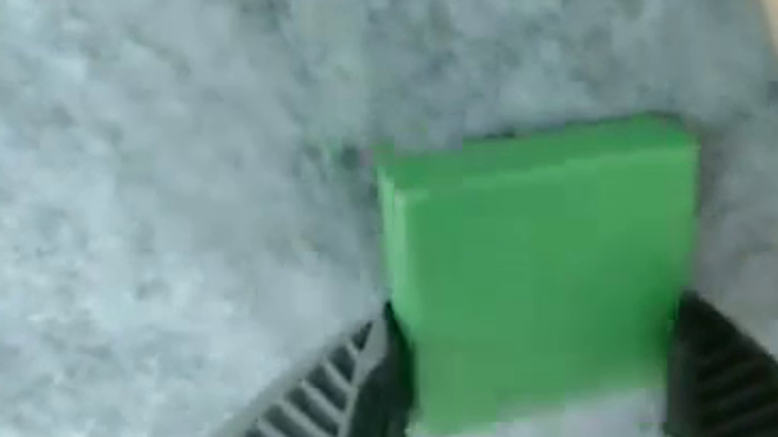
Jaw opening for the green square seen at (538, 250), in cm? Best guess: 3.3 cm.
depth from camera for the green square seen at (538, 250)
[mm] 102 mm, roughly.
